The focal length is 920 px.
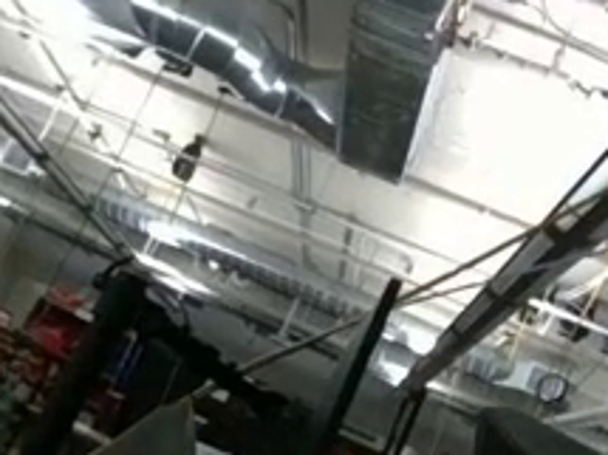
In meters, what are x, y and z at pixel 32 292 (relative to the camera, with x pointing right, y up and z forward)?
(-1.379, -0.331, 4.565)

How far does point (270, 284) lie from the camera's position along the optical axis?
16.078ft

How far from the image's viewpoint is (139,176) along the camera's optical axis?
4.768m

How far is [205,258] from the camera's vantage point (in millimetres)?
4861

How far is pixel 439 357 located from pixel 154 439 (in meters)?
4.437

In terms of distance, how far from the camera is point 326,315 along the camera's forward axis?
16.176ft

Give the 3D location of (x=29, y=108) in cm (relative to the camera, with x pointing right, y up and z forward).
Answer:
(-143.7, 61.7, 475.0)

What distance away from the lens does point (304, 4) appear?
3.320 metres

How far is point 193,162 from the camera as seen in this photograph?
477.1 cm

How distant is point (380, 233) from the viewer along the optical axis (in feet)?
15.870

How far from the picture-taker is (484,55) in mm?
3114

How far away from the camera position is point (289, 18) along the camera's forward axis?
135.75 inches

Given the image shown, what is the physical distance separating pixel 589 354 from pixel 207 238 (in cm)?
205.8

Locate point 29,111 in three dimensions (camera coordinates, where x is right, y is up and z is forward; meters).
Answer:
(-1.438, 0.602, 4.749)
